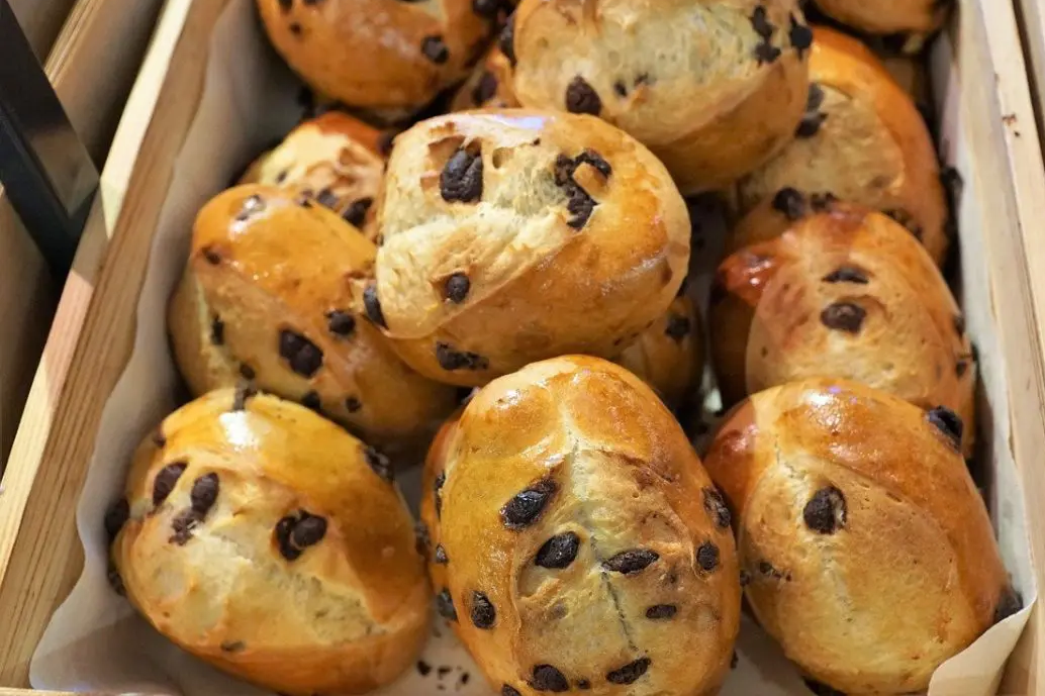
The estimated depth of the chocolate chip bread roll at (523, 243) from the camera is 45.3 cm.
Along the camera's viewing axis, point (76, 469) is 46.6 cm out.
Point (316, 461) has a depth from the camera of 47.9 cm.
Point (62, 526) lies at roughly 45.8 cm from the camera.
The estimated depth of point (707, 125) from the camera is 50.2 cm.
